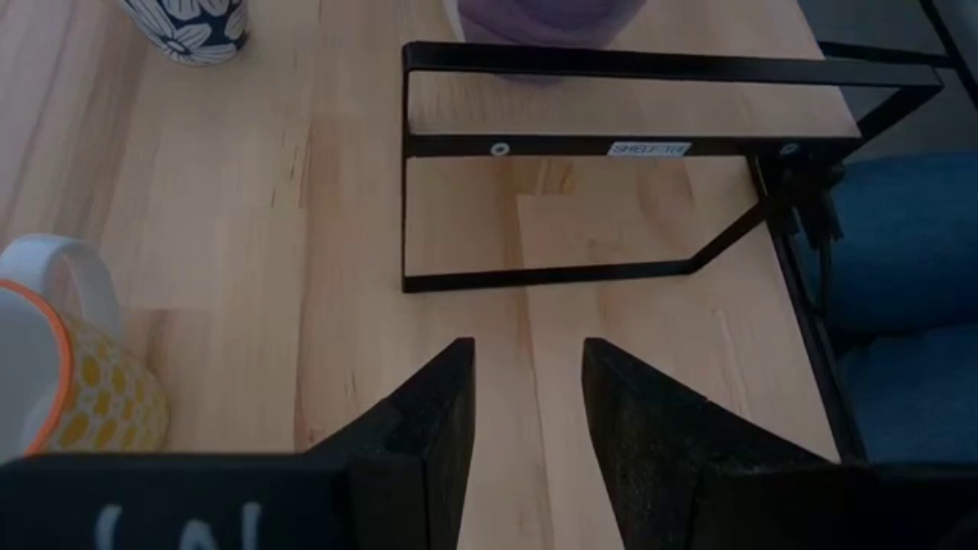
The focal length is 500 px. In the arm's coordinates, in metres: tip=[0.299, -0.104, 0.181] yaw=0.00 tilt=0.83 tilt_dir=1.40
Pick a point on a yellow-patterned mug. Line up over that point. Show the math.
Yellow-patterned mug: at (83, 399)
Spot straight below the gripper: (453, 464)
Error right in the image ≈ -0.140 m
Error up in the image ≈ 0.008 m
Image right, in the arm's axes = (cos(yaw), sin(yaw)) = (cos(0.00), sin(0.00)) = (1.000, 0.000)
Image up, in the arm's axes = (-sin(yaw), cos(yaw)) = (0.000, 1.000)
Move = error right × image right + error up × image up = -0.140 × (1.000, 0.000) + 0.008 × (0.000, 1.000) = (-0.140, 0.008) m
New position = tip + move = (0.299, -0.104) + (-0.140, 0.008) = (0.159, -0.096) m
Length of the move = √((-0.140)² + 0.008²) = 0.140 m
Lined up already (within 0.02 m)? 0.140 ≥ 0.02, so no
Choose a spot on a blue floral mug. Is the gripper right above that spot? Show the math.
Blue floral mug: at (194, 29)
Spot straight below the gripper: (453, 464)
Error right in the image ≈ -0.179 m
Error up in the image ≈ 0.251 m
Image right, in the arm's axes = (cos(yaw), sin(yaw)) = (cos(0.00), sin(0.00)) = (1.000, 0.000)
Image up, in the arm's axes = (-sin(yaw), cos(yaw)) = (0.000, 1.000)
Move = error right × image right + error up × image up = -0.179 × (1.000, 0.000) + 0.251 × (0.000, 1.000) = (-0.179, 0.251) m
New position = tip + move = (0.299, -0.104) + (-0.179, 0.251) = (0.120, 0.147) m
Length of the move = √((-0.179)² + 0.251²) = 0.308 m
Lined up (within 0.02 m)? 0.308 ≥ 0.02, so no
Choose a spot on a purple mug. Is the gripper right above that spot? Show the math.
Purple mug: at (569, 23)
Spot straight below the gripper: (453, 464)
Error right in the image ≈ 0.014 m
Error up in the image ≈ 0.113 m
Image right, in the arm's axes = (cos(yaw), sin(yaw)) = (cos(0.00), sin(0.00)) = (1.000, 0.000)
Image up, in the arm's axes = (-sin(yaw), cos(yaw)) = (0.000, 1.000)
Move = error right × image right + error up × image up = 0.014 × (1.000, 0.000) + 0.113 × (0.000, 1.000) = (0.014, 0.113) m
New position = tip + move = (0.299, -0.104) + (0.014, 0.113) = (0.313, 0.009) m
Length of the move = √(0.014² + 0.113²) = 0.114 m
Lined up (within 0.02 m)? 0.114 ≥ 0.02, so no
